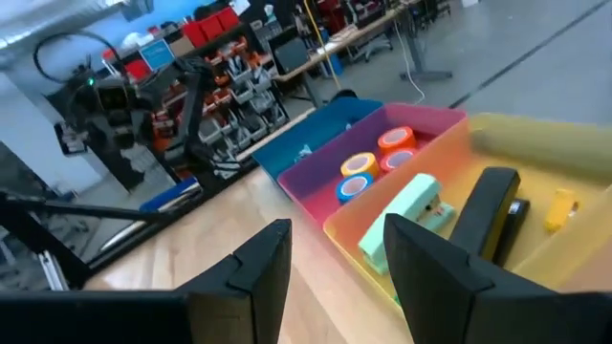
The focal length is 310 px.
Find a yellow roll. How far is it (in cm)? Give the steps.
Location: (360, 163)
Opposite edges: (342, 165), (377, 165)
Apparent size = 377 - 342 = 35 px
Actual size ≈ 6.1 cm
Depth = focal length × actual size / apparent size = 310 × 6.1 / 35 = 54.0 cm
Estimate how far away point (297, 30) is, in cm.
226.2
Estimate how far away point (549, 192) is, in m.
0.319
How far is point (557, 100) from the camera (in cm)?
181.8
